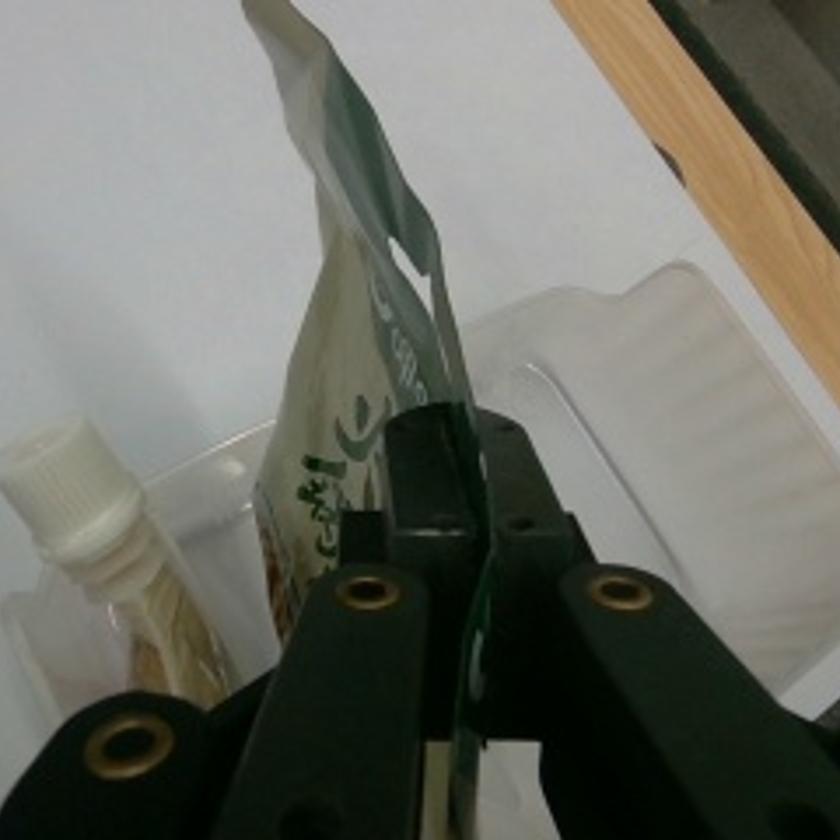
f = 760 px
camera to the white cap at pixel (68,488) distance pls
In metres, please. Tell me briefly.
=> About 0.111m.
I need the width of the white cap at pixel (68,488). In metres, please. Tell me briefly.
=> About 0.016m across.
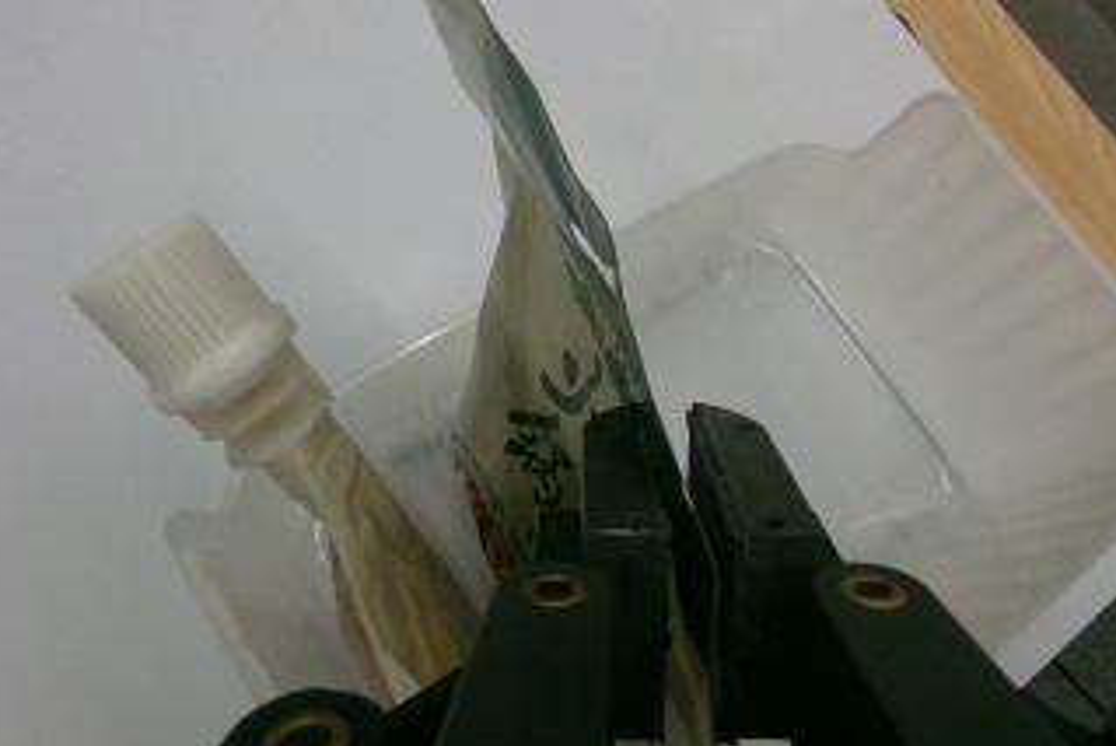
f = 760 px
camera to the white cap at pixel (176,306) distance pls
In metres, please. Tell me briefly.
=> About 0.081m.
